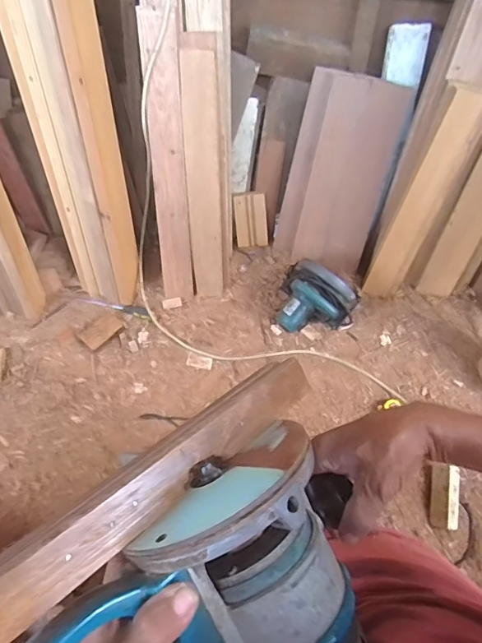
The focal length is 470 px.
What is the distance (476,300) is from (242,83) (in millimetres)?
996

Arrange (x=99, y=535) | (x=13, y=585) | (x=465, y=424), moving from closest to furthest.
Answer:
(x=13, y=585) < (x=99, y=535) < (x=465, y=424)

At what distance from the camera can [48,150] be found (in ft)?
3.96

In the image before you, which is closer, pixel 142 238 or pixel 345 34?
pixel 345 34

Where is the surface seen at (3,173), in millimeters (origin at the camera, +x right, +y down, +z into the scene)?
(-718, -447, 1417)

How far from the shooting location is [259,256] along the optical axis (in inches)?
63.48

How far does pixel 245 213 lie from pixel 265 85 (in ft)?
1.27

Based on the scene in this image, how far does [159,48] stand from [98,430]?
1.00 metres

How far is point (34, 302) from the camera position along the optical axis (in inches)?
58.61

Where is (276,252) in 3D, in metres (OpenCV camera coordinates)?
(0.122, -0.235, 1.599)

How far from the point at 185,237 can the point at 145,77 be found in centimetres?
42.6

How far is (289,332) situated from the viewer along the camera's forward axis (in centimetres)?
143.2

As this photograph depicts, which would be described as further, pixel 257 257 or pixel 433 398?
pixel 257 257

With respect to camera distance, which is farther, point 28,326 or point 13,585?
point 28,326

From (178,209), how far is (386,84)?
66.2 centimetres

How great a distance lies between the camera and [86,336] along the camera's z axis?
57.44 inches

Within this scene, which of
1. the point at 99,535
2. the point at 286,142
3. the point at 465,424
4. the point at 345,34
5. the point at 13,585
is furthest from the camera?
the point at 286,142

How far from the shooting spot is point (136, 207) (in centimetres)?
156.6

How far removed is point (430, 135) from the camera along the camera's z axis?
1.19 m

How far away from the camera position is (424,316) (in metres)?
1.49

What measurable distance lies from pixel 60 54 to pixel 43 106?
0.464 ft

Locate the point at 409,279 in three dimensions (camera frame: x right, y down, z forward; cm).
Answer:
(55.1, -13.6, 153.2)

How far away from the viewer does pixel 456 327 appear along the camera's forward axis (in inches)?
57.63
